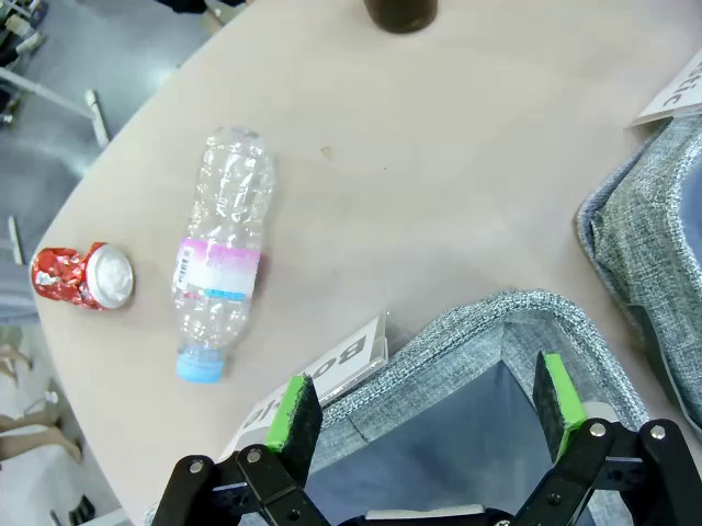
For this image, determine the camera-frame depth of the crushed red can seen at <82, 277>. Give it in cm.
Around 28.4 cm.
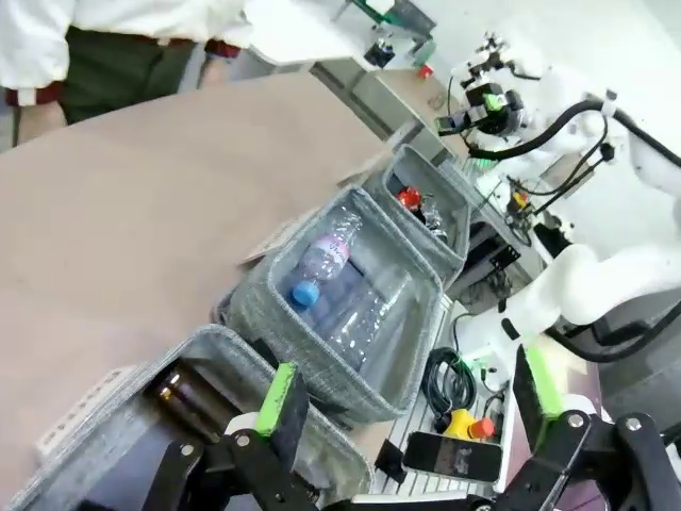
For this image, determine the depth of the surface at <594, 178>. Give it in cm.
Around 247.8 cm.
